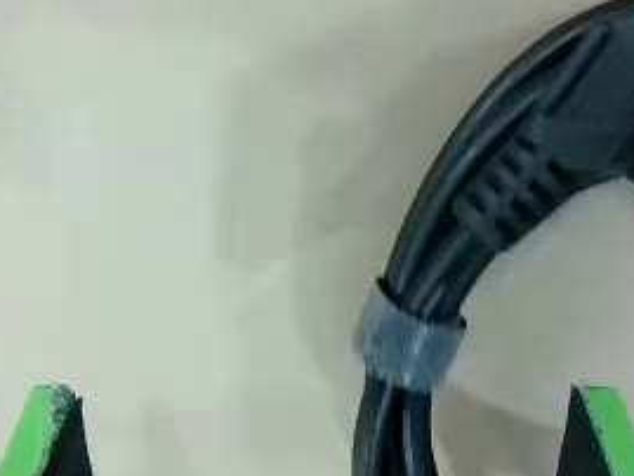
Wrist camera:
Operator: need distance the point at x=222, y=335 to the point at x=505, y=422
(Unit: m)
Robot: about 0.070 meters
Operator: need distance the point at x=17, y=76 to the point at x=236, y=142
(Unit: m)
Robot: about 0.050 meters
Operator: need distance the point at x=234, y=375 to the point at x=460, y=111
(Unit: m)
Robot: about 0.081 meters
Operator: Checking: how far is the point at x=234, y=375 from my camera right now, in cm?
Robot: about 19.9 centimeters
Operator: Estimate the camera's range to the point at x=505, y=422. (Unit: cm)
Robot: about 19.7 centimeters
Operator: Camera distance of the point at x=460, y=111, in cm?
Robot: about 16.6 centimeters
